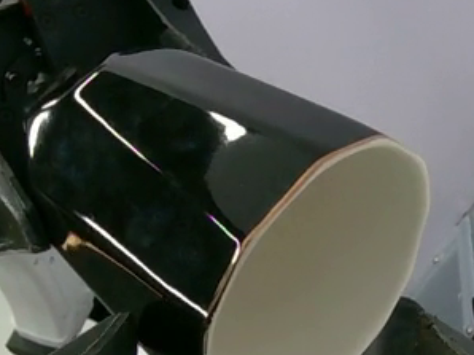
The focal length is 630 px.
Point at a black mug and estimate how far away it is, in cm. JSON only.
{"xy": [229, 212], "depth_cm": 13.0}
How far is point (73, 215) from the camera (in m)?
0.16
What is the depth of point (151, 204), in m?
0.14
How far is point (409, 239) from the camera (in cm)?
17.1
